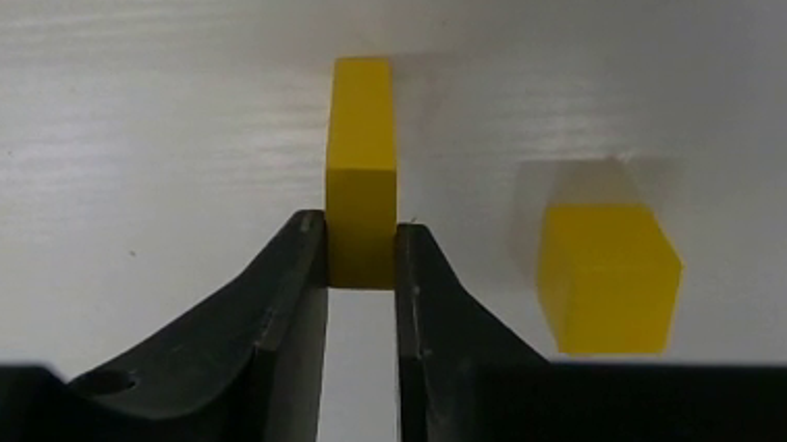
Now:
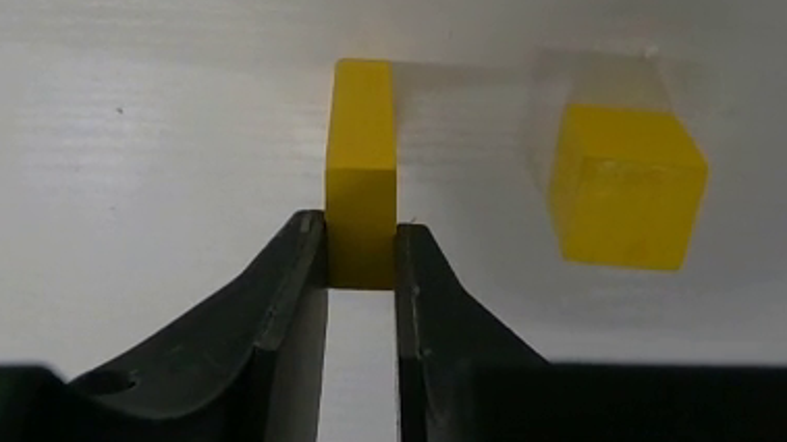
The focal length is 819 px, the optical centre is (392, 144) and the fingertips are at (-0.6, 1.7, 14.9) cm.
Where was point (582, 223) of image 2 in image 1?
[570, 319]
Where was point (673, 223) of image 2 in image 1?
[654, 314]
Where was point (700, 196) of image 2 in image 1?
[677, 291]
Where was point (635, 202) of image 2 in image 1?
[619, 299]
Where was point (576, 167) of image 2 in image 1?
[560, 266]
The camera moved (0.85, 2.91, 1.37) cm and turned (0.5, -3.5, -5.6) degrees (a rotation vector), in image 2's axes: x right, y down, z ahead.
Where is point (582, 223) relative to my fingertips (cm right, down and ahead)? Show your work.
Match in image 1: (570, 319)
Lens distortion: small
Corrected for the turn = (570, 319) rotated by (-0.5, 3.5, 5.6) degrees = (605, 348)
Parallax in y = 348 - 223 = 125 px
Pixels from centre = 348 - 144 = 204 px
Depth = (focal length * move down - pixels from centre * move ahead) / parallax = (819 * 2.91 - 204 * 1.37) / 125 = (2383.29 - 279.48) / 125 = 2103.81 / 125 = 16.8 cm
Right of the camera = (x - centre x) * depth / focal length = (582 - 392) * 16.8 / 819 = 3.9 cm
Down from the camera = (y - centre y) * depth / focal length = (223 - 144) * 16.8 / 819 = 1.6 cm
From the fingertips = (right, down, depth) - fingertips = (3.9, 1.6, 16.8) - (-0.6, 1.7, 14.9) = (4.5, -0.1, 1.9) cm
Would closing now pinch that exact spot? maybe
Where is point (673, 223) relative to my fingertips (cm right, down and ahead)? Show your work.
Match in image 1: (654, 314)
Lens distortion: small
Corrected for the turn = (654, 314) rotated by (-0.5, 3.5, 5.6) degrees = (692, 353)
Parallax in y = 353 - 223 = 130 px
Pixels from centre = 353 - 144 = 209 px
Depth = (focal length * move down - pixels from centre * move ahead) / parallax = (819 * 2.91 - 209 * 1.37) / 130 = (2383.29 - 286.33) / 130 = 2096.96 / 130 = 16.1 cm
Right of the camera = (x - centre x) * depth / focal length = (673 - 392) * 16.1 / 819 = 5.5 cm
Down from the camera = (y - centre y) * depth / focal length = (223 - 144) * 16.1 / 819 = 1.6 cm
From the fingertips = (right, down, depth) - fingertips = (5.5, 1.6, 16.1) - (-0.6, 1.7, 14.9) = (6.1, -0.1, 1.2) cm
Would closing now pinch that exact spot? no
